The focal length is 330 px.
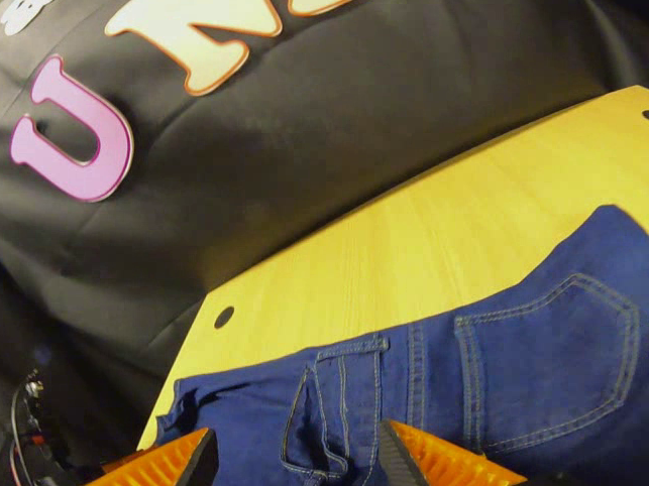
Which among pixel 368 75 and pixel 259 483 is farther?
pixel 368 75

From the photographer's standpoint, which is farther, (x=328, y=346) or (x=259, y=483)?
(x=328, y=346)

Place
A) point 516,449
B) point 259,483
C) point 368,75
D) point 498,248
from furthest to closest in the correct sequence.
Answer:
point 368,75 > point 498,248 > point 259,483 > point 516,449

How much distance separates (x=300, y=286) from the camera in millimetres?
461

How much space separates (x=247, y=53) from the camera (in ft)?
1.184

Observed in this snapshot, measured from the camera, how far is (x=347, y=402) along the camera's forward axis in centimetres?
23.7

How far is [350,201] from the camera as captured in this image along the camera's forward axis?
505 millimetres

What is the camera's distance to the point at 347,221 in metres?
0.527

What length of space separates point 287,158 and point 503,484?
0.460 m

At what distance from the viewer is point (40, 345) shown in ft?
1.717

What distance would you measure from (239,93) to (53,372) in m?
0.783

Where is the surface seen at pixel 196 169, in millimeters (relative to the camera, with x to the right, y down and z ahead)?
(-190, -133, 456)

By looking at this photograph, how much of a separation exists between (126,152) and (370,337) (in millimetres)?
469

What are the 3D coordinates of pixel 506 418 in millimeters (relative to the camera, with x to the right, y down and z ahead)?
(119, 117, 151)

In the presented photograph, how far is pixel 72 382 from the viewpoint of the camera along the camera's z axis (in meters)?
0.531

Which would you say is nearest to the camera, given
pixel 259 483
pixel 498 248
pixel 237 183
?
pixel 259 483

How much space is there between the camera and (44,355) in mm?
515

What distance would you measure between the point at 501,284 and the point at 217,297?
0.522 meters

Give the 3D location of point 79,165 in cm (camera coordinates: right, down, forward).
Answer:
(-41.7, -17.8, 43.3)

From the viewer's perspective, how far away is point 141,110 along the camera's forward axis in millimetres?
397

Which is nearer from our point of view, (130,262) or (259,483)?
(259,483)

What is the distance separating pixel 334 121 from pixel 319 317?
296 mm
